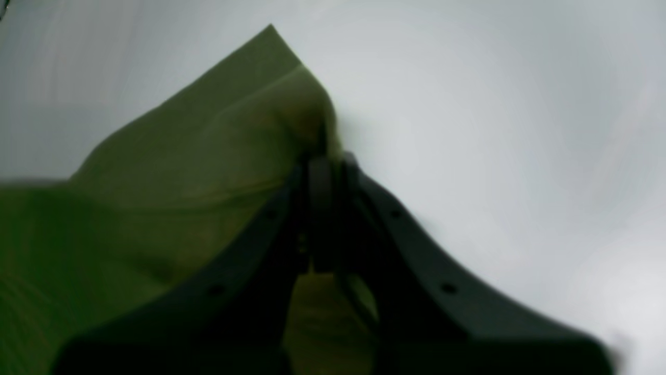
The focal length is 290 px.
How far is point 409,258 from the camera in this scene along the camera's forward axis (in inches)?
2.60

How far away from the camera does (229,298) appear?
2.22 inches

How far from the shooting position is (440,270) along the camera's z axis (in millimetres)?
62

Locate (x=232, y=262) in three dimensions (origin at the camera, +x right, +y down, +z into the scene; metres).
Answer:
(-0.024, 0.017, 0.067)

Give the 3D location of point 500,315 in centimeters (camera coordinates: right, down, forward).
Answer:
(3.0, 2.3, 5.2)

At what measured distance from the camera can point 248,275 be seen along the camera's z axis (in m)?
0.062

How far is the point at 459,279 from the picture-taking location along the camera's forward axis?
60mm

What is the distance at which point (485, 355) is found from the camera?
0.039 metres

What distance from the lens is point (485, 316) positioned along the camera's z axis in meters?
0.051

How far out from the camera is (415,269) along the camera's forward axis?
0.063m

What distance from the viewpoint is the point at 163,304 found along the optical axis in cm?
5.5

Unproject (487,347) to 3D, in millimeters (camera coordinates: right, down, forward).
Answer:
(22, 22, 40)
